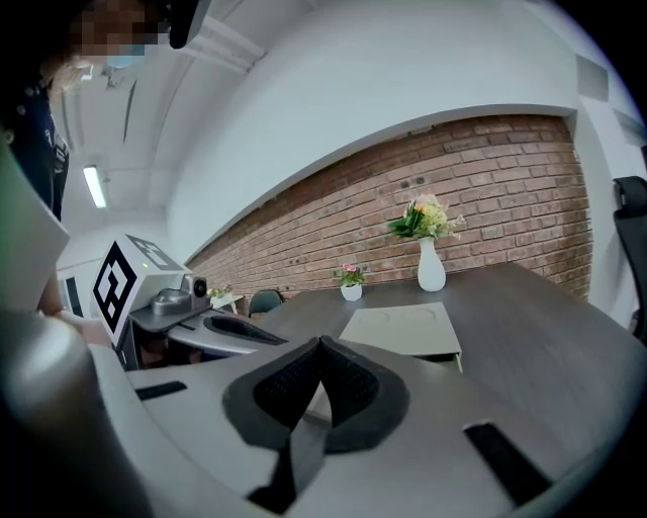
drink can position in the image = not in this picture
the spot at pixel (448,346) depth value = 19.6 cm
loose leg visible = 0
